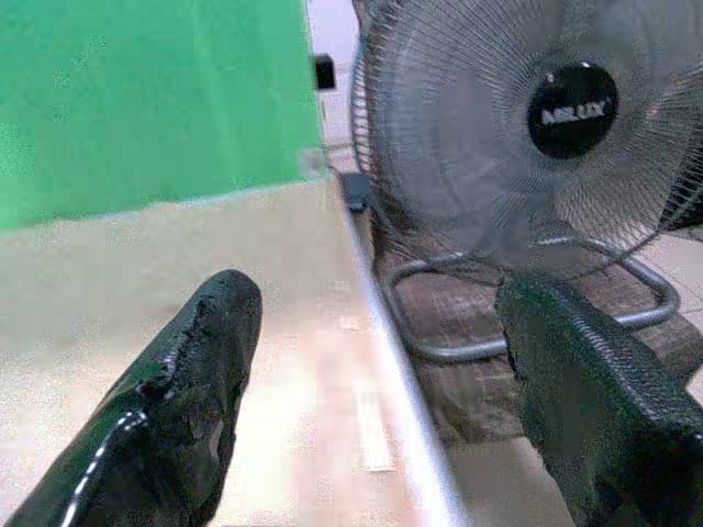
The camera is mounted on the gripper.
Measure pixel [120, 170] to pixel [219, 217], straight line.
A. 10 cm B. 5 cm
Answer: A
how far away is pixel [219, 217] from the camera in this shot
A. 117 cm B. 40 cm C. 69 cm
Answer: B
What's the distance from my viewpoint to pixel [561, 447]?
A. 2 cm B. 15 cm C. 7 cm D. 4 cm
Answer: C
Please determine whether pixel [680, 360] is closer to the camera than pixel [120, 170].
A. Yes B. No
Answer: B
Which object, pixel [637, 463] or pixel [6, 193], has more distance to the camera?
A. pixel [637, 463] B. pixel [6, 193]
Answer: B
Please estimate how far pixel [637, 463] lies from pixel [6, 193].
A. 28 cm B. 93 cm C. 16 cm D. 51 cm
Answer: D
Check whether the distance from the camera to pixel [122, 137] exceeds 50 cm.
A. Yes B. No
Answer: B
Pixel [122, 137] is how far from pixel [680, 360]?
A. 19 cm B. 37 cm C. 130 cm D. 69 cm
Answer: D
